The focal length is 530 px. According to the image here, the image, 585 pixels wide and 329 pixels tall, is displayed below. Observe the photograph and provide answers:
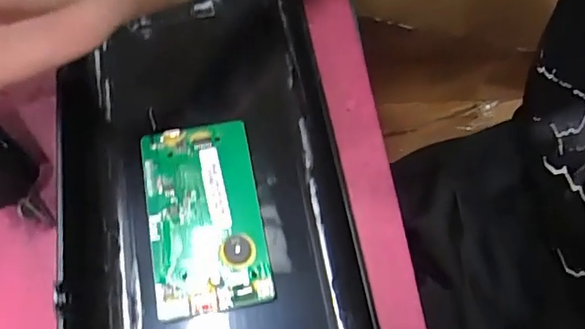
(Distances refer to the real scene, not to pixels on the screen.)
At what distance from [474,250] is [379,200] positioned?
20.9 cm

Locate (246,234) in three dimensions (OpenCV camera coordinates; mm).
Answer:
(-25, 38, 286)

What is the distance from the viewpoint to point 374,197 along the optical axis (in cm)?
30.7

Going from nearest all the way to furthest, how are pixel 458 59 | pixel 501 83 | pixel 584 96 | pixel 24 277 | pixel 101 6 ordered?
pixel 101 6, pixel 24 277, pixel 584 96, pixel 458 59, pixel 501 83

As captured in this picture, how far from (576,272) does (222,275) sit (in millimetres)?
268

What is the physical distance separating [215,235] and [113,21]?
0.395 feet

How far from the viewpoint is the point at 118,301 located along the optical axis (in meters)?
0.281

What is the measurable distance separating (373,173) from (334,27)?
0.111 m

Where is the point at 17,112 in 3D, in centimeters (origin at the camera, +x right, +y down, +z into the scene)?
(-16.7, -3.1, 33.0)

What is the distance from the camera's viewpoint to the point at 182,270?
282 mm

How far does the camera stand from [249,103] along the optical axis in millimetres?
409

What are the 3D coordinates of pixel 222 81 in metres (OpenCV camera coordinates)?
(-0.053, -0.062, 0.402)

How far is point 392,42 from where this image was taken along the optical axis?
30.09 inches

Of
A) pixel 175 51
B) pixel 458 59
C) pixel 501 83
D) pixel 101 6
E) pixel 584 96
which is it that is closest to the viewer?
pixel 101 6

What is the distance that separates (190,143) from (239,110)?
0.338ft

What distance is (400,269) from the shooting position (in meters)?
0.289

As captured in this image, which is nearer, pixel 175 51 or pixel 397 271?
pixel 397 271

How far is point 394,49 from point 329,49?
45.5 centimetres

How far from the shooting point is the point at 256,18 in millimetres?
384

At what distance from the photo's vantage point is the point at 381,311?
27.7cm

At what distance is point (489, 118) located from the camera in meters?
0.969

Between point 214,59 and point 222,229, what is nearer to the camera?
point 222,229

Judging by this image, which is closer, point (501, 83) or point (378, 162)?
point (378, 162)
